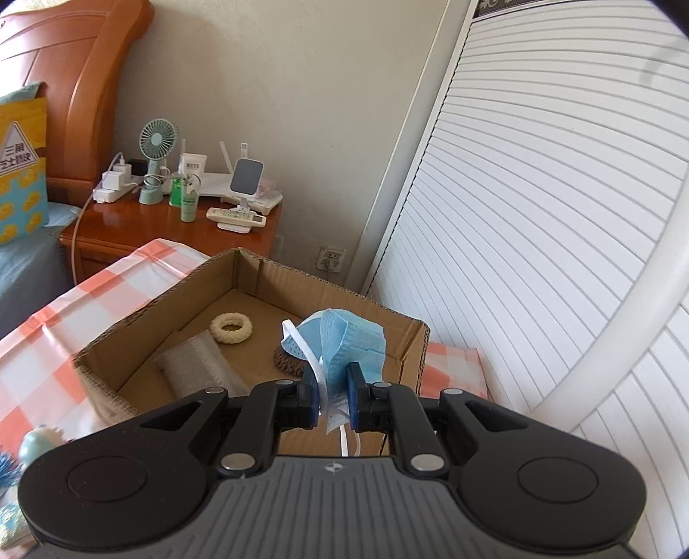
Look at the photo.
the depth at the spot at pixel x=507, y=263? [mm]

438 mm

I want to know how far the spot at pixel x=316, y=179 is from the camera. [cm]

91.5 cm

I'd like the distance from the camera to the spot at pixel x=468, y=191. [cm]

57.2 cm

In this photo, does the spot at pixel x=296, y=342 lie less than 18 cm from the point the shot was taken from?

yes

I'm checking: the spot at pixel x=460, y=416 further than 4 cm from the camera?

yes

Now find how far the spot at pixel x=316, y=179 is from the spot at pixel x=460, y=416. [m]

0.925 m

